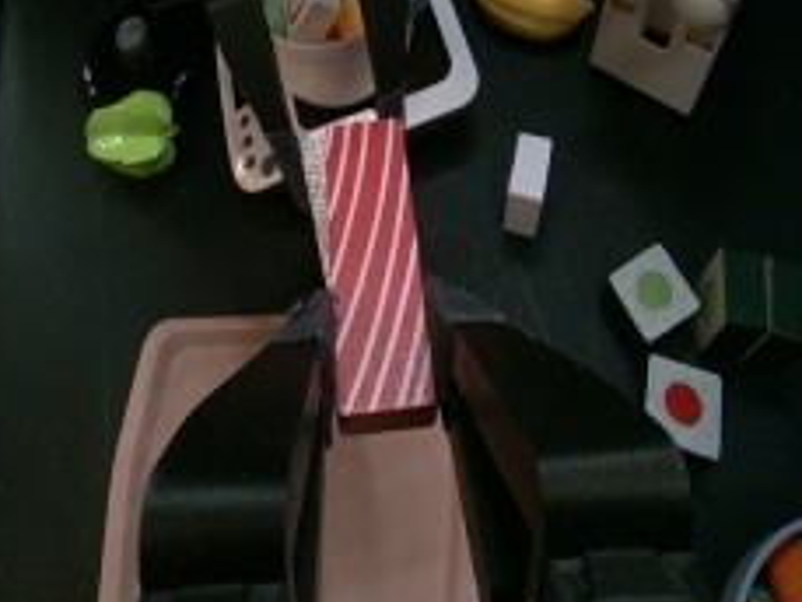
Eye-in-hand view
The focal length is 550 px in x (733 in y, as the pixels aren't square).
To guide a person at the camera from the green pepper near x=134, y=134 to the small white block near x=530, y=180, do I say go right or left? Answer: Right.
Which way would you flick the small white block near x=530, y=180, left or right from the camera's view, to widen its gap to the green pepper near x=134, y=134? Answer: Right.
